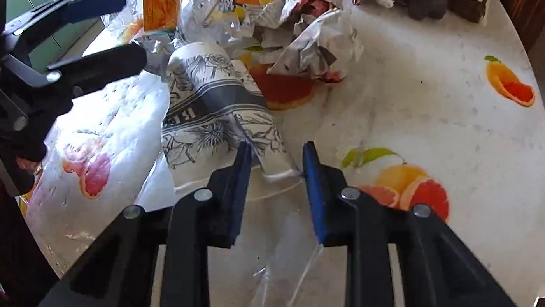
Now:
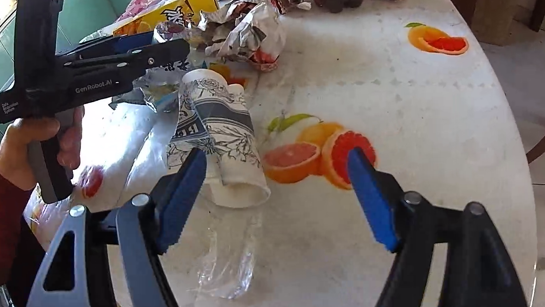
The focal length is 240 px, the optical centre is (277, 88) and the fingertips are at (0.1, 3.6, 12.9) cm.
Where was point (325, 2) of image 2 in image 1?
[408, 4]
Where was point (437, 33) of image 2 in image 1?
[510, 75]
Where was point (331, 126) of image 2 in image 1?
[414, 170]
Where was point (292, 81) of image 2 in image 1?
[372, 100]
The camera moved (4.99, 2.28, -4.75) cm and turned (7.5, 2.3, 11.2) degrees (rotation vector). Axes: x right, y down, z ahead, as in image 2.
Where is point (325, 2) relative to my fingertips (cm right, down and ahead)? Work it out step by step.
Same point in image 1: (408, 4)
Lens distortion: too large to triangulate
Depth by eye: about 26.7 cm
Right of the camera: about 5.6 cm
Down from the camera: about -10.2 cm
From the fingertips = (right, down, depth) - fingertips = (5.6, -10.2, 26.7) - (0.1, 3.6, 12.9) = (5.5, -13.8, 13.8) cm
If I closed now, would that point be between the fingertips? no
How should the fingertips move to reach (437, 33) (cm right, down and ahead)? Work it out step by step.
Same point in image 1: (510, 75)
Lens distortion: too large to triangulate
Depth by eye: about 21.3 cm
Right of the camera: about 17.3 cm
Down from the camera: about -5.9 cm
From the fingertips = (right, down, depth) - fingertips = (17.3, -5.9, 21.3) - (0.1, 3.6, 12.9) = (17.2, -9.5, 8.4) cm
If I closed now, would that point be between the fingertips? no
